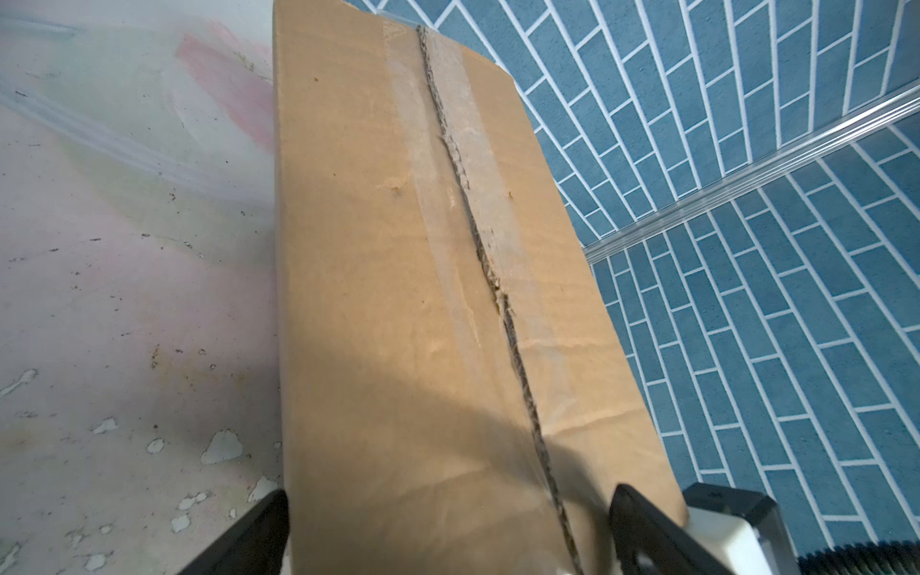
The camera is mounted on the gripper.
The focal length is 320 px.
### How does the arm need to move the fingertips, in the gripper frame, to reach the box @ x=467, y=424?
Travel 0.7 centimeters right, 2.1 centimeters up and 0.7 centimeters forward.

